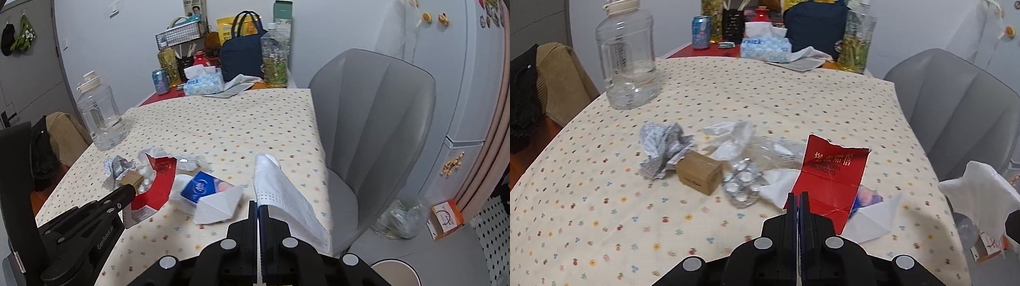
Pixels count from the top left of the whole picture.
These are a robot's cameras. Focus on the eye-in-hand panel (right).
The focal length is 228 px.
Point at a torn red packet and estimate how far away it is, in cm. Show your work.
Location: (831, 179)
Opposite edges: (799, 174), (857, 192)
Size in the image = sqrt((857 - 799)**2 + (192 - 174)**2) = 61 px
Physical size ~ 4.6 cm
Distance from the camera = focal length * physical size / size in the image = 228 * 4.6 / 61 = 17.2 cm
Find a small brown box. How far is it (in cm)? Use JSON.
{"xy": [699, 173], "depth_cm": 22.4}
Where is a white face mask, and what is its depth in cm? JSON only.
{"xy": [980, 197], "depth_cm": 12.7}
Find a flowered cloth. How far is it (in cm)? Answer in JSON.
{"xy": [611, 230], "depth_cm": 16.7}
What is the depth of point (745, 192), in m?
0.213
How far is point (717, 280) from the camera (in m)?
0.065
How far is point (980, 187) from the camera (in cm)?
12.8
